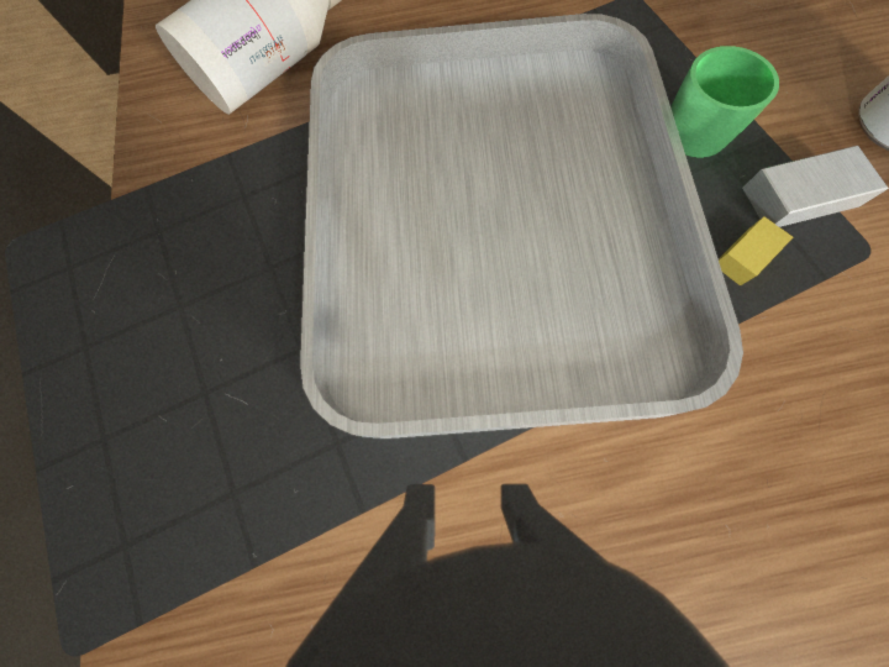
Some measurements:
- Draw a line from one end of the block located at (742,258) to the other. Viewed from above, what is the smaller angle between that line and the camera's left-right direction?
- 43°
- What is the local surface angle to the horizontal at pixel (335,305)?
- 0°
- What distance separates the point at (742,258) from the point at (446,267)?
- 16.2 cm
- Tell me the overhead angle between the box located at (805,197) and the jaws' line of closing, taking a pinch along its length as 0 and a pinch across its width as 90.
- 14°
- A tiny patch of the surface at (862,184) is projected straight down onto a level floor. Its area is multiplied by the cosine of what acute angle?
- 0°
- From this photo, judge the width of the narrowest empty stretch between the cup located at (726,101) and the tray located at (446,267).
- 0.5 cm
